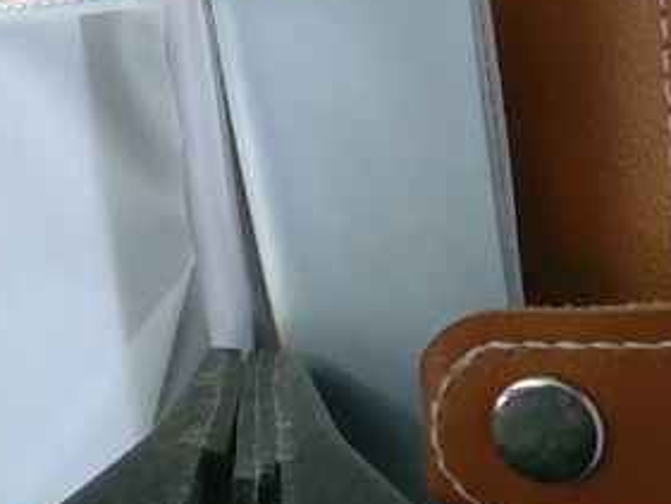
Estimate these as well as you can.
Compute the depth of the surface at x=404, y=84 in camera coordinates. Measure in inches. 4.4 inches
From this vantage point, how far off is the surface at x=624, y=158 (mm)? 102 millimeters
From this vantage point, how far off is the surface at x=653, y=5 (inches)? 3.8 inches
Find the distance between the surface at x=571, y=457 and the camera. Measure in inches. 3.5 inches
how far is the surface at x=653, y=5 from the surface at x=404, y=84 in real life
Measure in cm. 2.7 centimeters
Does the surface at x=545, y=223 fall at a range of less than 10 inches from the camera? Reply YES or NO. YES
